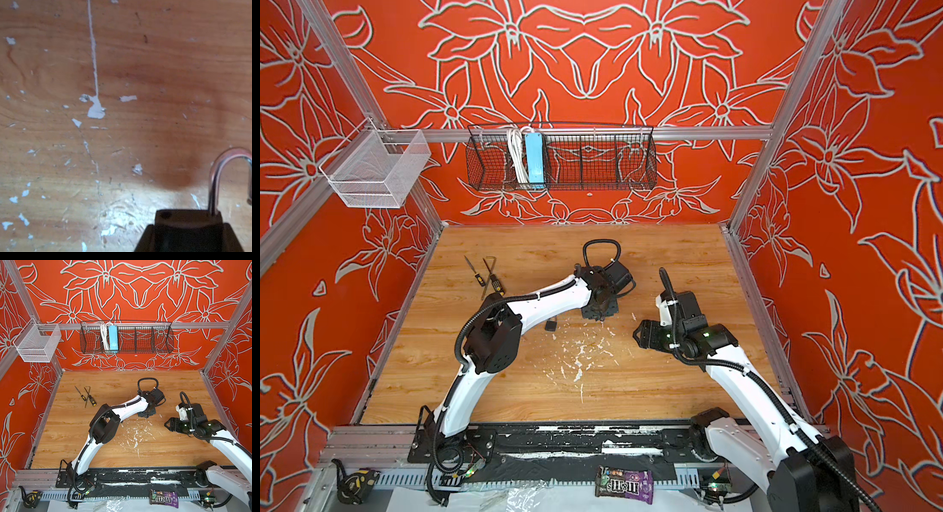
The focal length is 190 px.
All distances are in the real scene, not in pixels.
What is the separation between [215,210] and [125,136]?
0.07 meters

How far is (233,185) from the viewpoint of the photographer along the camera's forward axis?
0.11 meters

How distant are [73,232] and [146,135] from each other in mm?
79

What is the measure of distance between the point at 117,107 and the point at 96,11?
0.05 m

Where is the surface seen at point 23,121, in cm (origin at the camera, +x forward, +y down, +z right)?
(14.0, -0.3, -5.8)

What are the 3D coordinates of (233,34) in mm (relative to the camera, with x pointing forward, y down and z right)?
(103, -54, 66)

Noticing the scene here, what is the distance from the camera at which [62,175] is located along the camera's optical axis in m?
0.14

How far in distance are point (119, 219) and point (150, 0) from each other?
0.433ft

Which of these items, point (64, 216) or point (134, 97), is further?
point (64, 216)

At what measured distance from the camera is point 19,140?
0.467 ft

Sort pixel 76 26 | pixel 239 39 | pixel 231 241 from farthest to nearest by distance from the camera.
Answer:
pixel 76 26
pixel 239 39
pixel 231 241

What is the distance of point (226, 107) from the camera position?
0.11 meters

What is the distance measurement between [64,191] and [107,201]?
0.03 m

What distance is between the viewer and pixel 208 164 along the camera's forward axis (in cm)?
11.6

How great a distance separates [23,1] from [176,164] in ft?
0.41

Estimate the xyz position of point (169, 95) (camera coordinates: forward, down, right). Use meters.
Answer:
(0.117, -0.018, 0.028)

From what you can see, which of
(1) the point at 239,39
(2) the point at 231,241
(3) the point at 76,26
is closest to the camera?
(2) the point at 231,241

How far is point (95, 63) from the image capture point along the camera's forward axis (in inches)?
4.93

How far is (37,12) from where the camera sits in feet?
0.42

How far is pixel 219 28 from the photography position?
4.11 inches

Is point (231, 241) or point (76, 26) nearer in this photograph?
point (231, 241)

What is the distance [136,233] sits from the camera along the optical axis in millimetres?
134

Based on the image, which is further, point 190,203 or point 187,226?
point 190,203
